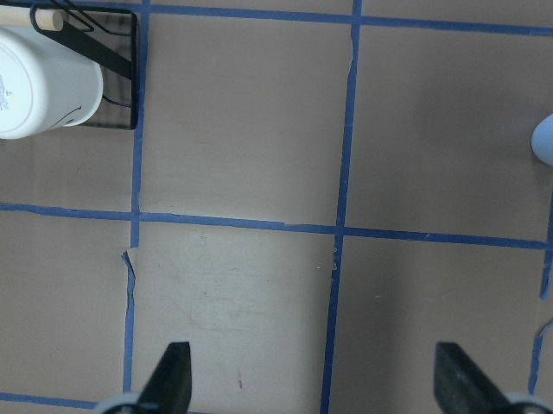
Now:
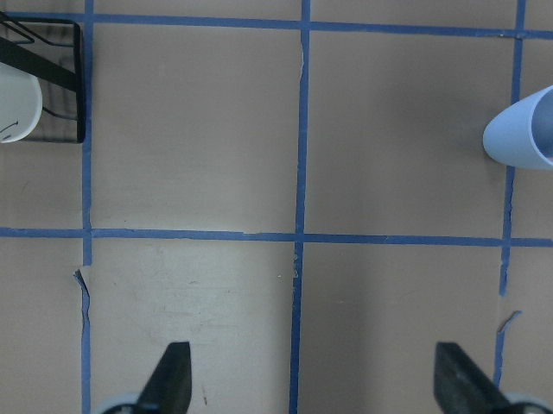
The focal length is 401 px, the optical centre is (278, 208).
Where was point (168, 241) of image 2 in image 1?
[212, 228]
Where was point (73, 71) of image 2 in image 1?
[129, 59]
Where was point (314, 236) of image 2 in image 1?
[354, 230]
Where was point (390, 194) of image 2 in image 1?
[433, 192]
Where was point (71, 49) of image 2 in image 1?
[128, 38]
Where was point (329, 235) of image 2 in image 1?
[370, 229]
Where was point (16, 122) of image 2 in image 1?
[80, 107]
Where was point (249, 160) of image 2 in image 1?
[294, 152]
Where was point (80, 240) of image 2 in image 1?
[128, 222]
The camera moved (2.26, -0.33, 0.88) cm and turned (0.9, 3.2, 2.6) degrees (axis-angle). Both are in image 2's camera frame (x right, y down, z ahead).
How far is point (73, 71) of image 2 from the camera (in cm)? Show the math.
Match in image 1: (129, 59)
Lens distortion: small
Corrected for the turn = (129, 59) rotated by (-0.9, -3.2, -2.6) degrees = (97, 70)
Disparity in x = 97 − 73 = 24 px
Pixels from centre = 97 − 278 = -181 px
Depth = (focal length × move right − pixels from centre × move ahead) ÷ disparity = (401 × 2.26 − (-181) × 0.88) ÷ 24 = (906.26 − (-159.28)) ÷ 24 = 1065.54 ÷ 24 = 44.4 cm
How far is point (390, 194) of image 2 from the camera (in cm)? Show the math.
Match in image 1: (433, 192)
Lens distortion: small
Corrected for the turn = (433, 192) rotated by (-0.9, -3.2, -2.6) degrees = (407, 192)
Disparity in x = 407 − 390 = 17 px
Pixels from centre = 407 − 278 = 129 px
Depth = (focal length × move right − pixels from centre × move ahead) ÷ disparity = (401 × 2.26 − 129 × 0.88) ÷ 17 = (906.26 − 113.52) ÷ 17 = 792.74 ÷ 17 = 46.6 cm
